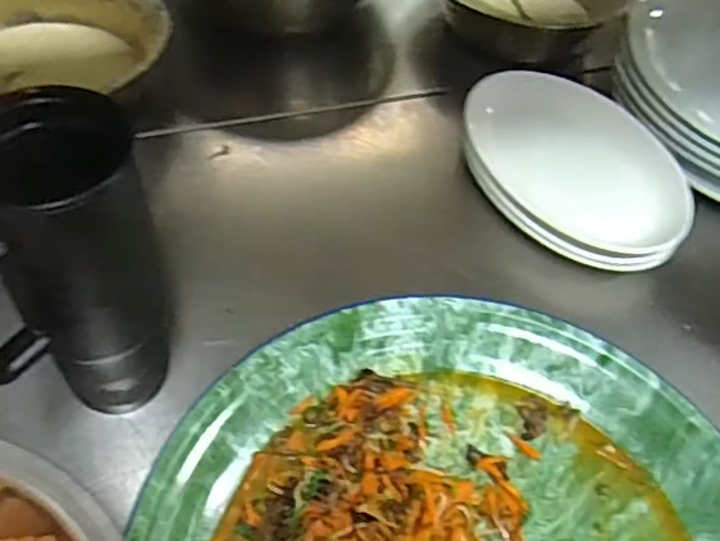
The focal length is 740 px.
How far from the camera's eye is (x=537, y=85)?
2.574ft

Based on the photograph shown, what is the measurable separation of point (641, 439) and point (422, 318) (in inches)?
7.76

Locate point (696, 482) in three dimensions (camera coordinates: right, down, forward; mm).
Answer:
(253, 159, 555)

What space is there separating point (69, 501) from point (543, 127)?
0.57 metres

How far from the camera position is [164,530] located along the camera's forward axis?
49.0cm

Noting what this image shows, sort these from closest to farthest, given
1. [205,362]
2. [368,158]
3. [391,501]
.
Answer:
[391,501] < [205,362] < [368,158]

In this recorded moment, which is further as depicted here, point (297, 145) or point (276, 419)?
point (297, 145)

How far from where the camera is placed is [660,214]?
71.0cm

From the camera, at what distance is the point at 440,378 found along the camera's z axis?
0.61 metres

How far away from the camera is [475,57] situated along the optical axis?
0.96 meters

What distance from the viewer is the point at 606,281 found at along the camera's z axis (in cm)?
71.9

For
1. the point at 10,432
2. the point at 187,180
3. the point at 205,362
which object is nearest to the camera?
the point at 10,432

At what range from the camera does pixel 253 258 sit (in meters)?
0.68

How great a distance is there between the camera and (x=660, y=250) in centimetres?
69.8

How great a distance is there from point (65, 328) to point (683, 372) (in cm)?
51.3

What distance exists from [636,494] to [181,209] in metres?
0.45

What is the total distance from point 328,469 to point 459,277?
0.862 feet

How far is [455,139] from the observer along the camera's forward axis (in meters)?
0.81

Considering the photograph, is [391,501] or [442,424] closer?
[391,501]

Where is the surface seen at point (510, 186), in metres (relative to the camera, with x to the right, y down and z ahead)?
(0.154, -0.086, 0.761)

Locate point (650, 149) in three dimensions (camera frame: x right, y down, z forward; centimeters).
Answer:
(29.0, -12.1, 74.3)

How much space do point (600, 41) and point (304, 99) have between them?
395 millimetres

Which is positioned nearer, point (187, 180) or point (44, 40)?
point (187, 180)
